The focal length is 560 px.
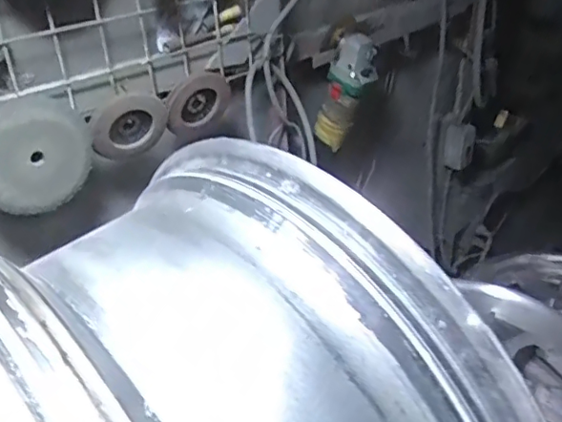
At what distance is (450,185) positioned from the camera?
1.30 m

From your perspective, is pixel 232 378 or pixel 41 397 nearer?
pixel 41 397

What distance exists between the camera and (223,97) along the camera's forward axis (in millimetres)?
711

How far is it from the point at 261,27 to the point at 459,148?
63.9 cm

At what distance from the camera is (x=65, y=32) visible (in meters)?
0.58

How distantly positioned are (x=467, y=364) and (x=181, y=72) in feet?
1.63

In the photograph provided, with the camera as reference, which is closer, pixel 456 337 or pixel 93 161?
pixel 456 337

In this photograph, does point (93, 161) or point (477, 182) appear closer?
point (93, 161)

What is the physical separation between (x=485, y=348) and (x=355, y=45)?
62.9cm

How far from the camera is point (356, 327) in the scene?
1.068 feet

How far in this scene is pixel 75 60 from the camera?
0.59m

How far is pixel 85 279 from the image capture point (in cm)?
34.6

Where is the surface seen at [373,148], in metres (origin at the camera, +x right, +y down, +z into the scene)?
(0.190, -0.129, 1.154)

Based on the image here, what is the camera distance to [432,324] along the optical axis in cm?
33.1

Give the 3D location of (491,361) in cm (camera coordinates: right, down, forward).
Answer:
(11.9, 8.5, 31.9)

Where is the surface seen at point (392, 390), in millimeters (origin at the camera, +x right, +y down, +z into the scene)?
(62, 101, 314)

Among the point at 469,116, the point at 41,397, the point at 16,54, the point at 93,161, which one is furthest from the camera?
the point at 469,116

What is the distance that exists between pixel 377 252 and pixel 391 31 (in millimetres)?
825

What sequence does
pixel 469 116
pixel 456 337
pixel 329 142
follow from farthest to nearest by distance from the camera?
pixel 469 116
pixel 329 142
pixel 456 337

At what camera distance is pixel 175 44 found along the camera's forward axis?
0.67m

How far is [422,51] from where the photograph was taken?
3.309 ft

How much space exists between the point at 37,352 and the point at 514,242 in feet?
4.80

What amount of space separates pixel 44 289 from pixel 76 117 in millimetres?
315
